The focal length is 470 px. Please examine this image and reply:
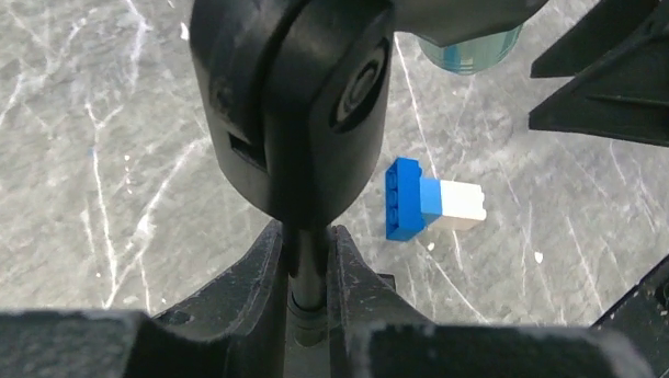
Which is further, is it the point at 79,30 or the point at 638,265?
the point at 638,265

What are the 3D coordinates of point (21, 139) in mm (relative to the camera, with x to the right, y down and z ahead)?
(-244, -38, 363)

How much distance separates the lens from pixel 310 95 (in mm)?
78

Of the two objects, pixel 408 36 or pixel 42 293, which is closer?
pixel 42 293

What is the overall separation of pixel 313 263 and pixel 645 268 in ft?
1.505

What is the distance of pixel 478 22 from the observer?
0.105 m

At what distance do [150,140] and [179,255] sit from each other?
0.101 metres

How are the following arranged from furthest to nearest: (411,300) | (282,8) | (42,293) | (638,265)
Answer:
1. (638,265)
2. (411,300)
3. (42,293)
4. (282,8)

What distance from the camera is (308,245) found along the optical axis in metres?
0.119

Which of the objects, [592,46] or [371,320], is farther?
[592,46]

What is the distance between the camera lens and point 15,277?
326 millimetres

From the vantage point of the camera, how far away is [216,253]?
36.6cm

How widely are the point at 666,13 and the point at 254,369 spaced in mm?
260

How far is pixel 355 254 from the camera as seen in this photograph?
0.115m

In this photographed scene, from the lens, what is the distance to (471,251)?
16.57 inches

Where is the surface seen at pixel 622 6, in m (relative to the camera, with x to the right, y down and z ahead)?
(0.198, -0.126, 0.320)

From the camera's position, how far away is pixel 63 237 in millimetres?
344

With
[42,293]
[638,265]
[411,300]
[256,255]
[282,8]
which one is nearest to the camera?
[282,8]

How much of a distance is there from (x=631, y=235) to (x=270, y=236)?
467 millimetres

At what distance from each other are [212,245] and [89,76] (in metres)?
0.183

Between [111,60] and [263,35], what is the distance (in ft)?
1.286

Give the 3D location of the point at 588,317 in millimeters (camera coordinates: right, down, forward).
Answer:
(226, 114, 424)

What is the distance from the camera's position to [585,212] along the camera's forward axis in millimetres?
469
